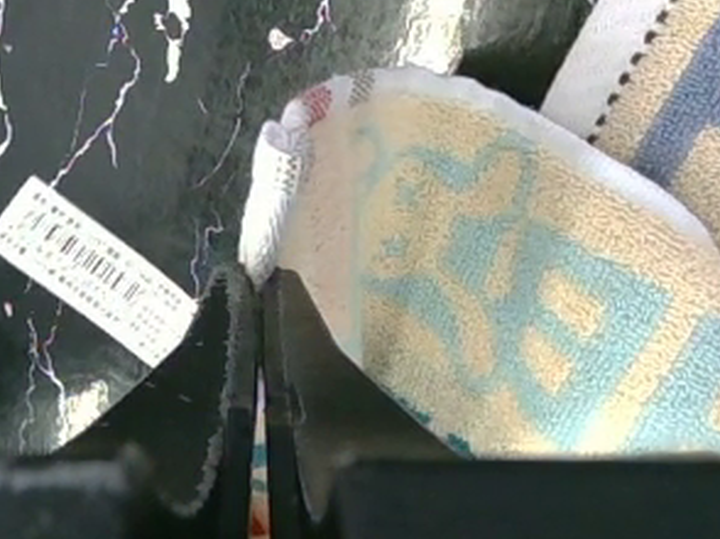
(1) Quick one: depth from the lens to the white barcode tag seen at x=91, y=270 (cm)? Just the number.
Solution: 28.1
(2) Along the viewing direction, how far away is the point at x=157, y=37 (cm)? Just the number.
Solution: 24.9
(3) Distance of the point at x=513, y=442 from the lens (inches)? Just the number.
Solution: 8.5
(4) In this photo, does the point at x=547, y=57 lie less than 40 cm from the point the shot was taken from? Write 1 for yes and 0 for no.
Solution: 1
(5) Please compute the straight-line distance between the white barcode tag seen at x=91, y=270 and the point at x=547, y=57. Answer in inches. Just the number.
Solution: 5.8
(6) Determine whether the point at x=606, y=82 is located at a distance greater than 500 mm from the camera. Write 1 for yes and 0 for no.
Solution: 0
